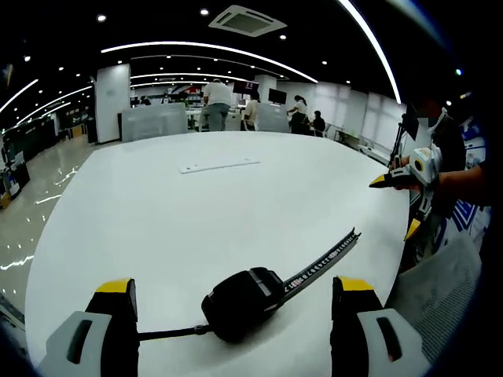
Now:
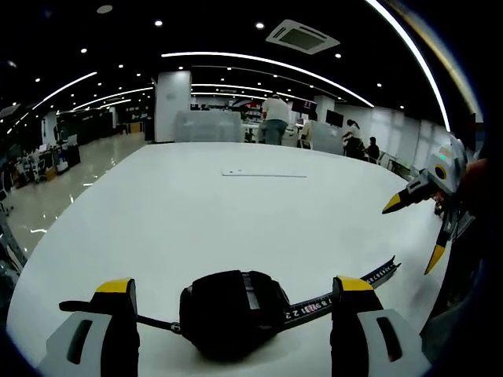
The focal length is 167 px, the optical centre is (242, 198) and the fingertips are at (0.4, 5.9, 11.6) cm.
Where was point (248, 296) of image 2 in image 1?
[260, 287]
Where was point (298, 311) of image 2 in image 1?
[287, 287]
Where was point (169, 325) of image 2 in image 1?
[192, 330]
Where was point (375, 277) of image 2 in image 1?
[341, 247]
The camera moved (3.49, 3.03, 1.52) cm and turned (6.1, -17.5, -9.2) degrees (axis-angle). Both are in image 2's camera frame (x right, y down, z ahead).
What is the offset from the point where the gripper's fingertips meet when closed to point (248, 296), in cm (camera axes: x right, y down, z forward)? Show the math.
Same point in image 1: (260, 287)
Lens distortion: large, but it mostly cancels out here
Corrected for the turn = (260, 287) rotated by (-6.1, 17.5, 9.2) degrees = (299, 326)
Disparity in x = 299 - 248 = 51 px
Pixels from centre = 299 - 242 = 57 px
Depth = (focal length × move right - pixels from centre × move ahead) / disparity = (167 × 3.49 - 57 × 1.52) / 51 = (582.83 - 86.64) / 51 = 496.19 / 51 = 9.7 cm
Right of the camera ≈ 0.4 cm
Down from the camera ≈ 6.5 cm
From the fingertips = (right, down, depth) - fingertips = (0.4, 6.5, 9.7) - (0.4, 5.9, 11.6) = (0.0, 0.6, -1.9) cm
If I closed now, would that point be between the fingertips? yes
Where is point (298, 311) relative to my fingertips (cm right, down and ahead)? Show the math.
Same point in image 1: (287, 287)
Lens distortion: too large to triangulate
Estimated depth ≈ 14.6 cm
Right of the camera ≈ 6.2 cm
Down from the camera ≈ 12.4 cm
From the fingertips = (right, down, depth) - fingertips = (6.2, 12.4, 14.6) - (0.4, 5.9, 11.6) = (5.8, 6.5, 3.0) cm
If I closed now, would that point be between the fingertips? no
